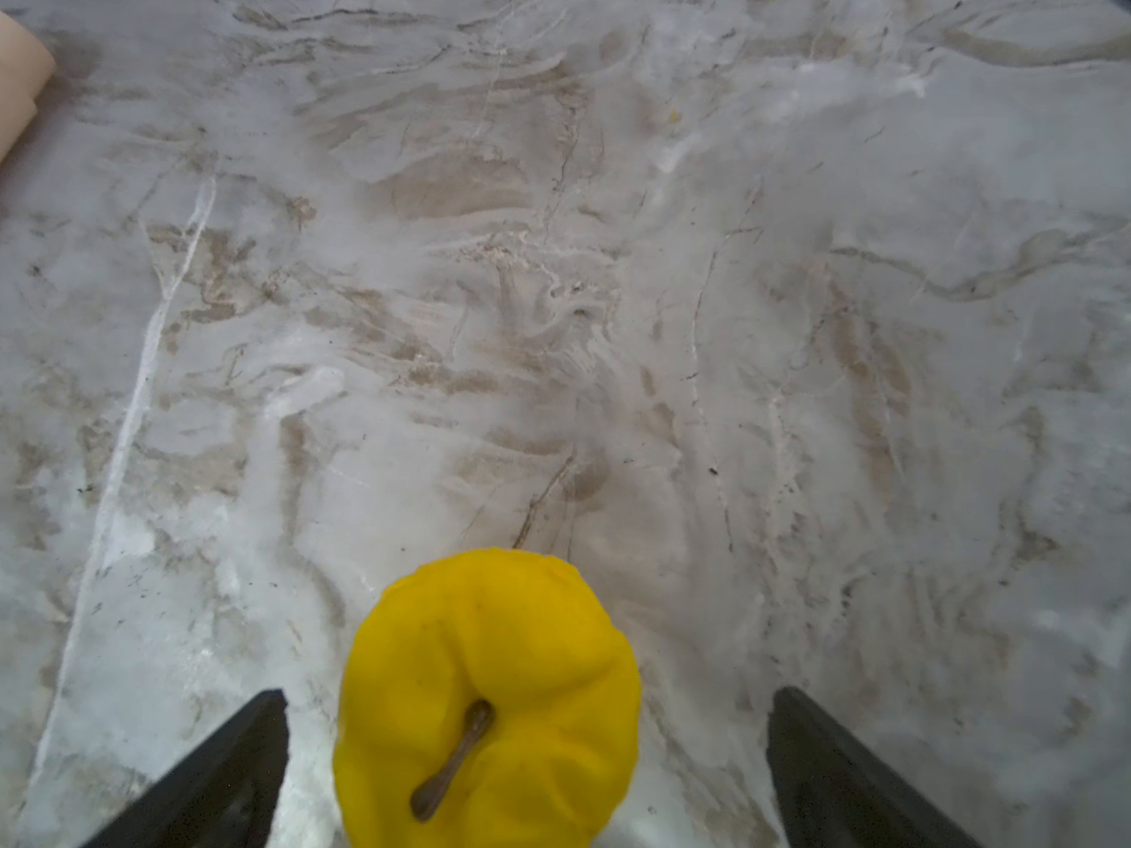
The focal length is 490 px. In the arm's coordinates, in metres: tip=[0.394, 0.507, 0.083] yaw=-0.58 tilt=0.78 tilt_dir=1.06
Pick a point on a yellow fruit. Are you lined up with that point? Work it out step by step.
Yellow fruit: pixel (493, 626)
Going straight down, the gripper lands at: (525, 712)
Gap right in the picture ≈ -0.005 m
Gap up in the picture ≈ 0.016 m
Picture right, in the arm's axes = (cos(yaw), sin(yaw)) = (cos(-0.58), sin(-0.58)) = (0.836, -0.548)
Picture up, in the arm's axes = (-sin(yaw), cos(yaw)) = (0.548, 0.836)
Move = gap right · picture right + gap up · picture up = -0.005 · (0.836, -0.548) + 0.016 · (0.548, 0.836) = (0.005, 0.016) m
New position = tip + move = (0.394, 0.507) + (0.005, 0.016) = (0.399, 0.523) m
Distance to move = √(0.005² + 0.016²) = 0.017 m
Lined up (within 0.02 m)? 0.017 < 0.02, so yes
